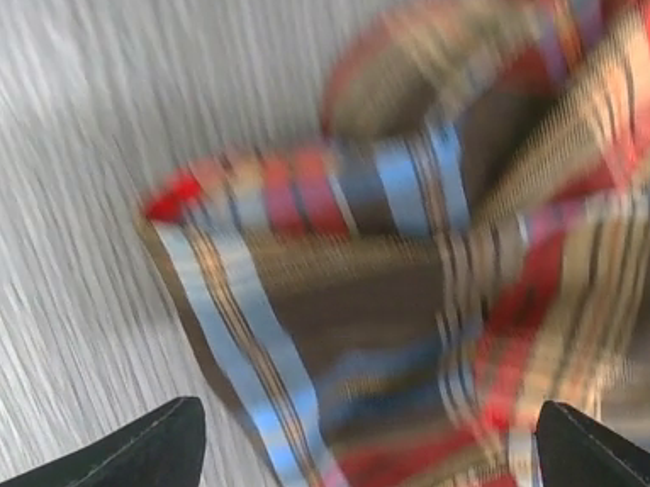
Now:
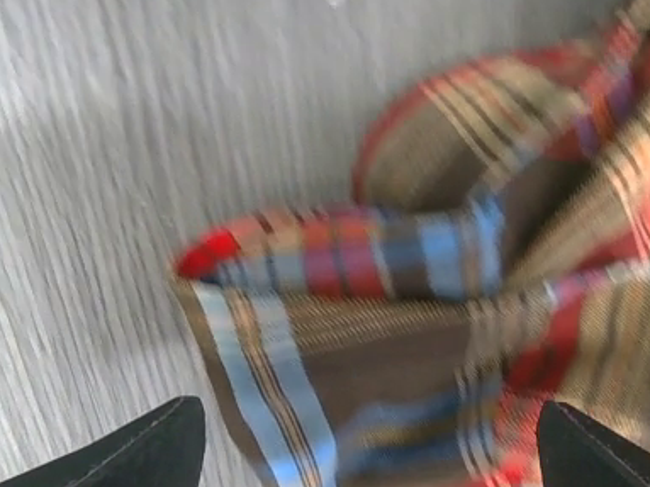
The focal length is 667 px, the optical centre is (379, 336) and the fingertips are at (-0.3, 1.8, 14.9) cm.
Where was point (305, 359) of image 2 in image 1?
[274, 302]
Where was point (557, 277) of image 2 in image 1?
[531, 211]
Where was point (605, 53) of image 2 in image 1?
out of view
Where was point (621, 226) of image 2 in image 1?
[594, 156]
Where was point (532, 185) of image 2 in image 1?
[495, 110]
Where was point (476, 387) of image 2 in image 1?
[456, 331]
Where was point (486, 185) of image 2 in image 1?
[441, 109]
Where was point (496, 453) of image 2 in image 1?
[478, 397]
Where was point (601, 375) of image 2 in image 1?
[582, 314]
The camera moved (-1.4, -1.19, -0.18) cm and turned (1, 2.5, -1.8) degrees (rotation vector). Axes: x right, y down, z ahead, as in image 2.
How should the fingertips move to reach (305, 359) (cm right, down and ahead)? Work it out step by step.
Match in image 1: (274, 302)
Lens distortion: small
With the camera's turn undone = (274, 302) rotated by (-1, -2.5, 1.8) degrees = (245, 310)
Disparity in x = 245 - 305 = -60 px
Pixels from centre = 245 - 379 = -134 px
Depth = (focal length · move right - pixels from centre · move ahead) / disparity = (667 · (-1.4) - (-134) · (-0.18)) / (-60) = (-933.8 - 24.12) / (-60) = -957.92 / (-60) = 16.0 cm
Right of the camera = (x - centre x) · depth / focal length = (305 - 379) · 16.0 / 667 = -1.8 cm
Down from the camera = (y - centre y) · depth / focal length = (359 - 336) · 16.0 / 667 = 0.6 cm
From the fingertips = (right, down, depth) - fingertips = (-1.8, 0.6, 16.0) - (-0.3, 1.8, 14.9) = (-1.5, -1.2, 1.1) cm
Between the fingers? no
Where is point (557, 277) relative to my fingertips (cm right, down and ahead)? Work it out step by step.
Match in image 1: (531, 211)
Lens distortion: small
With the camera's turn undone = (531, 211) rotated by (-1, -2.5, 1.8) degrees = (504, 228)
Disparity in x = 504 - 557 = -53 px
Pixels from centre = 504 - 379 = 125 px
Depth = (focal length · move right - pixels from centre · move ahead) / disparity = (667 · (-1.4) - 125 · (-0.18)) / (-53) = (-933.8 - (-22.5)) / (-53) = -911.3 / (-53) = 17.2 cm
Right of the camera = (x - centre x) · depth / focal length = (557 - 379) · 17.2 / 667 = 4.6 cm
Down from the camera = (y - centre y) · depth / focal length = (277 - 336) · 17.2 / 667 = -1.5 cm
From the fingertips = (right, down, depth) - fingertips = (4.6, -1.5, 17.2) - (-0.3, 1.8, 14.9) = (4.9, -3.3, 2.3) cm
Between the fingers? no
